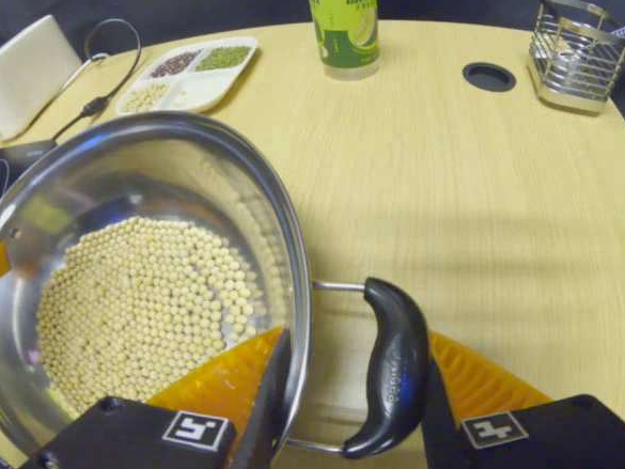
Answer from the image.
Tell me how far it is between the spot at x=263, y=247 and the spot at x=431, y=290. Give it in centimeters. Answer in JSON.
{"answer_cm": 10.1}
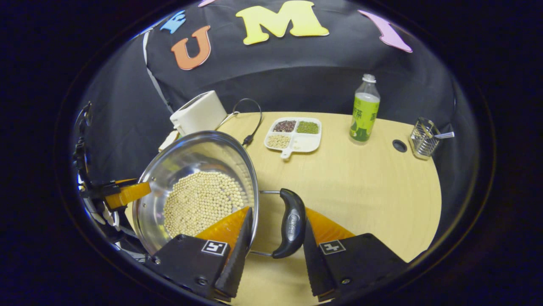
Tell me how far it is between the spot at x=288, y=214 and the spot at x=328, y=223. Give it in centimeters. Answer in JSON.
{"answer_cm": 3.8}
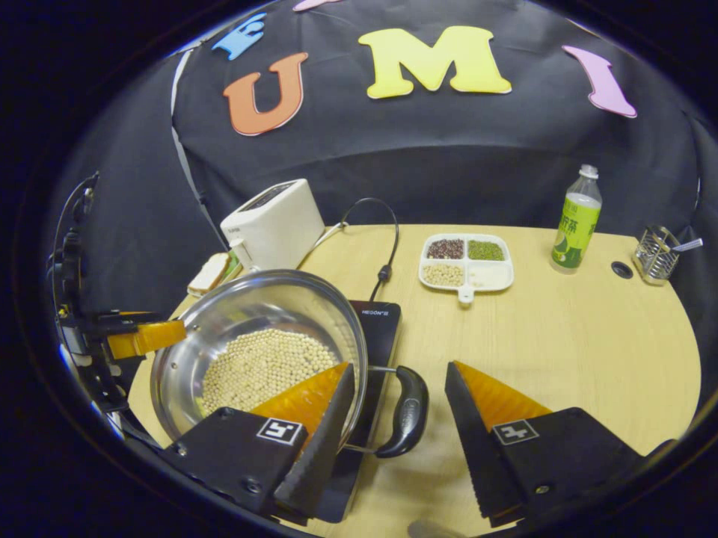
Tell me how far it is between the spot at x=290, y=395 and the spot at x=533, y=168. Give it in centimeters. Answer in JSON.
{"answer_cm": 68.0}
